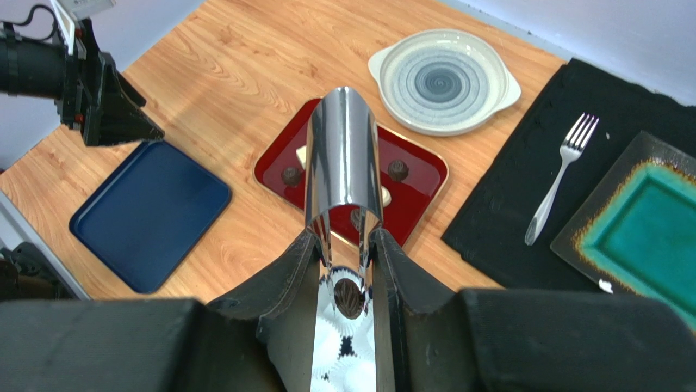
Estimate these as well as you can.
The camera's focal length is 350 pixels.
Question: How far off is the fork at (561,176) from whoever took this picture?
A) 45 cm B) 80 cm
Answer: A

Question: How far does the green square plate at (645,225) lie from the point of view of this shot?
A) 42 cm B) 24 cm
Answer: A

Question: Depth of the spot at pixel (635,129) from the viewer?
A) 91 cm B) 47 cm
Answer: B

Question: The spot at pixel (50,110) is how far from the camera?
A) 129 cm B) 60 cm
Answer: B

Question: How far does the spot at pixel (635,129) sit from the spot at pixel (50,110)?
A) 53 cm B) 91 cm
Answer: B

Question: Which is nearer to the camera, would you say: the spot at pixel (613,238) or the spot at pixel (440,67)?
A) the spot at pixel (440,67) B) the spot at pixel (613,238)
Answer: B

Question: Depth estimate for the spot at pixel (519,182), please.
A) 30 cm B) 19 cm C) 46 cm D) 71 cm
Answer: C

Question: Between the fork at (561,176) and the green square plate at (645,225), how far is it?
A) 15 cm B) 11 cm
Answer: B

